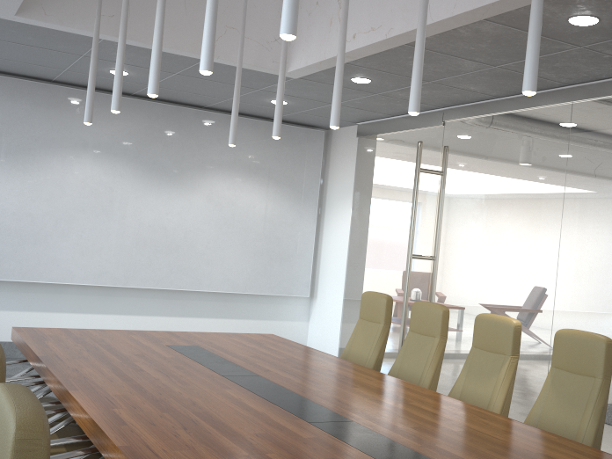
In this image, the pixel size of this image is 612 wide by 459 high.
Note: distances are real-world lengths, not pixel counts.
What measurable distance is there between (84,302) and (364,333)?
481 cm

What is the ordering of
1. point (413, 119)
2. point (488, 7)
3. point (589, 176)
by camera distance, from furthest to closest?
point (413, 119), point (589, 176), point (488, 7)

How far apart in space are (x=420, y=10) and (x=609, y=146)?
119 inches

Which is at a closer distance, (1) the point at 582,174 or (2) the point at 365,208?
(1) the point at 582,174

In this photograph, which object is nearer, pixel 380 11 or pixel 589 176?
pixel 380 11

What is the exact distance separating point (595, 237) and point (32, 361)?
481 cm

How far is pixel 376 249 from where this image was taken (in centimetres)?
1020

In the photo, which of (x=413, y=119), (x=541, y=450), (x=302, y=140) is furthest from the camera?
(x=302, y=140)

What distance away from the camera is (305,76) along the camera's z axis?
8.11 metres

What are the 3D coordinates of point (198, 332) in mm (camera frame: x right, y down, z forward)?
(-958, 921, 6980)

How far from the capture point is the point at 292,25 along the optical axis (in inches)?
126

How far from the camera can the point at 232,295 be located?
1121cm

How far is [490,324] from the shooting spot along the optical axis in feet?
17.9

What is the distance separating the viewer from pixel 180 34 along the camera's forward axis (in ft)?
24.5

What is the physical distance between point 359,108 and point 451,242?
6.98 ft

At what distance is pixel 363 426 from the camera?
3908 millimetres

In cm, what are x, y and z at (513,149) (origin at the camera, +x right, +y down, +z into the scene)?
(216, -82, 802)

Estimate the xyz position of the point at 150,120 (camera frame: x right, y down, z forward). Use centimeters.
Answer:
(-205, -143, 1039)

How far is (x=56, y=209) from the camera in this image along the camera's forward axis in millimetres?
9892

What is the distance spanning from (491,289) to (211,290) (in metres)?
4.25

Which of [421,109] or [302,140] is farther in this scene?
[302,140]

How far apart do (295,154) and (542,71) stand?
500 centimetres

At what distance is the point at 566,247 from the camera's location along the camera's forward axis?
285 inches
